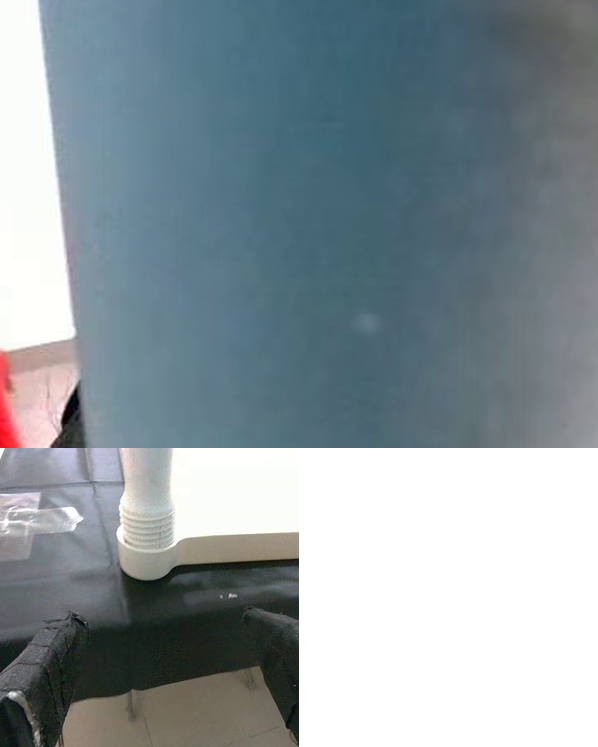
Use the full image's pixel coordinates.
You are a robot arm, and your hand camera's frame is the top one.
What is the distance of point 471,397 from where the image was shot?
4.6 centimetres

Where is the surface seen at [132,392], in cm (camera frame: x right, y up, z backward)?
(-1.3, -1.3, -5.1)

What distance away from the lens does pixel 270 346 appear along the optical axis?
1.81 inches

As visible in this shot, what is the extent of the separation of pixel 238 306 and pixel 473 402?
1.7 centimetres

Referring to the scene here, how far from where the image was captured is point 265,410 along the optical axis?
4.8 cm

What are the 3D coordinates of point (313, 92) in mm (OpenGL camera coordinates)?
(1, 8, -41)

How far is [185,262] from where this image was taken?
0.151 feet

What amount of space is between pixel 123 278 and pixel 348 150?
0.019 metres

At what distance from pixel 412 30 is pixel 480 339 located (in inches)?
0.77

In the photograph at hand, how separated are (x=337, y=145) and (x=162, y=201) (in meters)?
0.012

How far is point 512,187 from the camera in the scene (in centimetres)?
4.2

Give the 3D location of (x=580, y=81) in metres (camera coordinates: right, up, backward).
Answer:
(0.016, 0.008, -0.041)

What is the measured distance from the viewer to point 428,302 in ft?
0.145

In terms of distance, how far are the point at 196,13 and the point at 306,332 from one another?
0.069ft

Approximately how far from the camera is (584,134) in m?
0.042

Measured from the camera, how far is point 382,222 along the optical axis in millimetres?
43

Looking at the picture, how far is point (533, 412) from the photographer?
0.047 m
